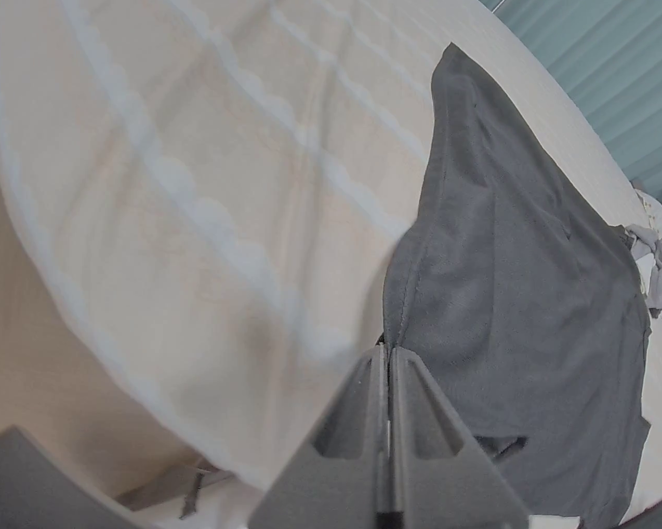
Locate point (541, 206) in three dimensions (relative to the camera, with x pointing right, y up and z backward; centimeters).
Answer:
(21.5, 5.3, -21.9)

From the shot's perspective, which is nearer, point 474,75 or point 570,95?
point 474,75

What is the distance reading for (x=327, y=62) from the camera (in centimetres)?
17.8

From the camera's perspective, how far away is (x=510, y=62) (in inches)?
16.50

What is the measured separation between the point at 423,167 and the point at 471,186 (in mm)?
42

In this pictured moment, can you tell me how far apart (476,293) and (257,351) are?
0.128 metres

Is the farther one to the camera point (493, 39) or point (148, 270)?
point (493, 39)

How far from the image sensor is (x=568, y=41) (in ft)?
2.268

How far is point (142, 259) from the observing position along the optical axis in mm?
108

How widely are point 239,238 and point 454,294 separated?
12.0 cm

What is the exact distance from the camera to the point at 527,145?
24.4 cm

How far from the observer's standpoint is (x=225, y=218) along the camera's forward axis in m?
0.124

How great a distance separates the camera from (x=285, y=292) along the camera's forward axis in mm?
126

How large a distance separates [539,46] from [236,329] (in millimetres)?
1694

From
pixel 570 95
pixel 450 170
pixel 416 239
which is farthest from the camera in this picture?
pixel 570 95

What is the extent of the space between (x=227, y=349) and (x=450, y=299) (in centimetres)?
11.7

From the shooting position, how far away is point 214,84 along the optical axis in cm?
13.7

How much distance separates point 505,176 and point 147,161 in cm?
27.3

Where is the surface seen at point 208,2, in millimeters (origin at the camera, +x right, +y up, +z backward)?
(-112, 199, -148)

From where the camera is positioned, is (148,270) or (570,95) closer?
(148,270)

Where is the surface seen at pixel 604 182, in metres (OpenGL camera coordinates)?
(0.693, 0.183, -0.446)

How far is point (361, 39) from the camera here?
20.5 cm

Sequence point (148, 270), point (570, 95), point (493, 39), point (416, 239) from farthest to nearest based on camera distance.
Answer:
point (570, 95)
point (493, 39)
point (416, 239)
point (148, 270)
